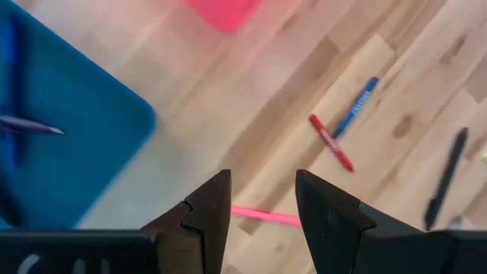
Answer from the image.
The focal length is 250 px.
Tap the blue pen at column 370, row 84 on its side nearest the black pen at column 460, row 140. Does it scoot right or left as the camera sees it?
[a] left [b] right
[a] left

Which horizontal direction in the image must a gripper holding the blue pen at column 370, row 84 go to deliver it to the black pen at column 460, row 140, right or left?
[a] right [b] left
[a] right

